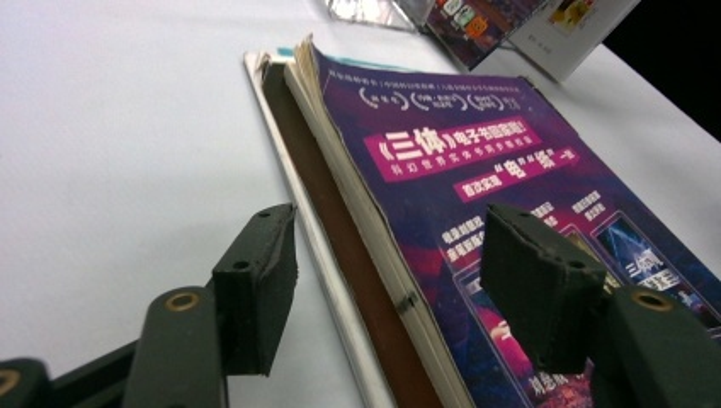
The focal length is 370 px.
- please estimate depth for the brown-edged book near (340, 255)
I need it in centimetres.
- 13.4 centimetres.
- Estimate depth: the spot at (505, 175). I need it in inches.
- 7.1 inches.
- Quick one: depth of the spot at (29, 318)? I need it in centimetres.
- 9.4 centimetres.
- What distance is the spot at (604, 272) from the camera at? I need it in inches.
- 2.6 inches.
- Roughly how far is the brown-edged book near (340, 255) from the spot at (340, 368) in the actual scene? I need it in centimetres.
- 3.7 centimetres.
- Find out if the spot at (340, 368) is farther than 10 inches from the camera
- Nope.
